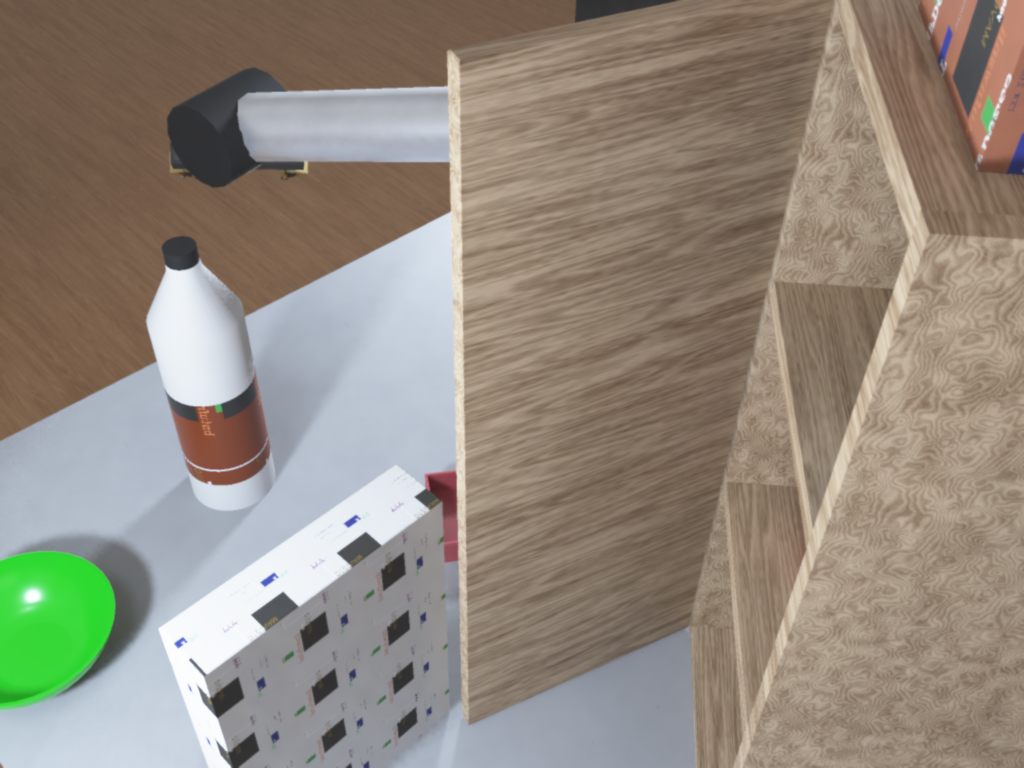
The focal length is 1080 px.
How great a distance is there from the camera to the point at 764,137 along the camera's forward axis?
65.8 cm

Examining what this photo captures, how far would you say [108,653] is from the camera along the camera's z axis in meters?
1.013

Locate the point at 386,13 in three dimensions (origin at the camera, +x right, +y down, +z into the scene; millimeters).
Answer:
(-443, -1307, 3816)

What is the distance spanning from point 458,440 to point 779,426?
0.881 ft

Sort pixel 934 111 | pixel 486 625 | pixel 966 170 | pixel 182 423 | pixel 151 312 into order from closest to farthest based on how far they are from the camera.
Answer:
pixel 966 170
pixel 934 111
pixel 486 625
pixel 151 312
pixel 182 423

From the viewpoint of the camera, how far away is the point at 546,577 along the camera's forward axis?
0.866 metres

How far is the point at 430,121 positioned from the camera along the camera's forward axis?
105.4cm

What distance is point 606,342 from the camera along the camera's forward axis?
2.339 ft

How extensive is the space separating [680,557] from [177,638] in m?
0.444

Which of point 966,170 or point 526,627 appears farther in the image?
point 526,627

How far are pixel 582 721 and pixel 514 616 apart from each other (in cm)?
15.8

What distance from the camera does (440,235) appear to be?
1.502 meters

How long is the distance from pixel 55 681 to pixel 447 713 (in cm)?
35.8

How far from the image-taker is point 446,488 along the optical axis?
1.162 m

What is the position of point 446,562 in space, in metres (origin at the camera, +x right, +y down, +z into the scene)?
(-0.066, 0.181, 1.097)

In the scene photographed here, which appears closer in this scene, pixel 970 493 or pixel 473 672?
pixel 970 493

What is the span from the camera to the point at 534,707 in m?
0.982

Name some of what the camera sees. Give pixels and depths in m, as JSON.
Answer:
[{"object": "box", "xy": [324, 640], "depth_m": 0.754}]
